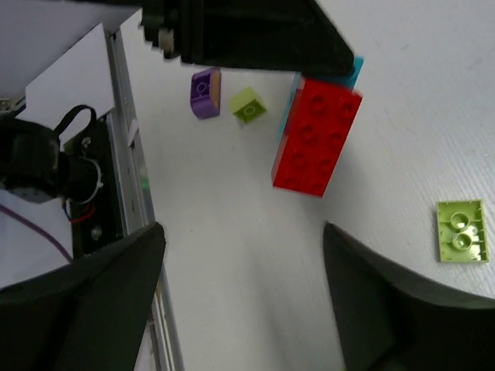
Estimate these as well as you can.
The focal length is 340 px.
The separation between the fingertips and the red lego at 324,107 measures 3 in.
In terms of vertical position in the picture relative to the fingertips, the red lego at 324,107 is further up.
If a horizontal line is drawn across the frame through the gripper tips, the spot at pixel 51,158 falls above it.
